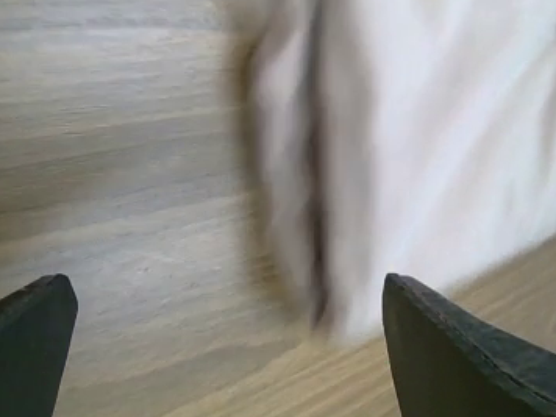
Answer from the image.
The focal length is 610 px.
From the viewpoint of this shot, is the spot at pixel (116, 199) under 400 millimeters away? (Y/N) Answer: Y.
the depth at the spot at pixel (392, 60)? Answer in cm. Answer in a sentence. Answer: The spot at pixel (392, 60) has a depth from the camera of 21.7 centimeters.
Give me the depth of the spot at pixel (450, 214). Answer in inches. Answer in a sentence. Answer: The camera sees the spot at pixel (450, 214) at a depth of 10.0 inches.
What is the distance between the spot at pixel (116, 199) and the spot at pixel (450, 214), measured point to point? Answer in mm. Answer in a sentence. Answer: Taking depth into account, the spot at pixel (116, 199) and the spot at pixel (450, 214) are 138 millimeters apart.
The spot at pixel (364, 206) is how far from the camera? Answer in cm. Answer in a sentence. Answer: The distance between the lens and the spot at pixel (364, 206) is 22.7 centimeters.
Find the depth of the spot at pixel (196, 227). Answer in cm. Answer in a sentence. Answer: Looking through the camera, the spot at pixel (196, 227) is about 20.4 centimeters away.
